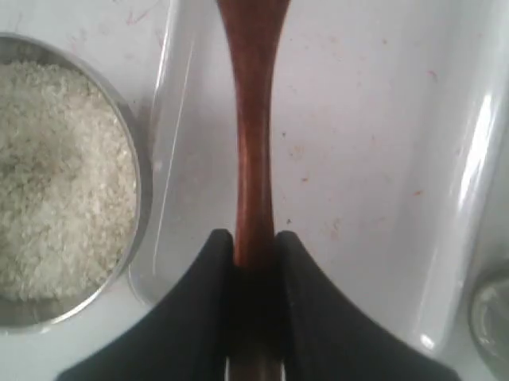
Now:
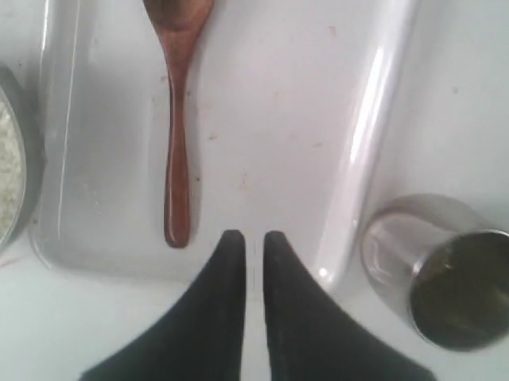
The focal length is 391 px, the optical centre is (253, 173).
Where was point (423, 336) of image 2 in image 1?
out of view
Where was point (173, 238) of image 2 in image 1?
hidden
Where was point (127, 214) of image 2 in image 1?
hidden
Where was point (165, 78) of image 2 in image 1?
hidden
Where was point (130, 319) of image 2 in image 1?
hidden
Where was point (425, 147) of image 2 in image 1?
out of view
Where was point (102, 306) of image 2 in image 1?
hidden
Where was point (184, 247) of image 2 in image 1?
hidden
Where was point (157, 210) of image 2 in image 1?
hidden
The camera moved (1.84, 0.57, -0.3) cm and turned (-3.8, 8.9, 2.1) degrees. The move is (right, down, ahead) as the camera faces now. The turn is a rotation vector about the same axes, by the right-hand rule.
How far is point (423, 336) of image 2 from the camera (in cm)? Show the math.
Match in image 1: out of view, so can't triangulate
Depth ≈ 20.7 cm
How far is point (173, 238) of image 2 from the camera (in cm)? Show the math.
Match in image 1: hidden, so can't triangulate
Depth ≈ 25.0 cm
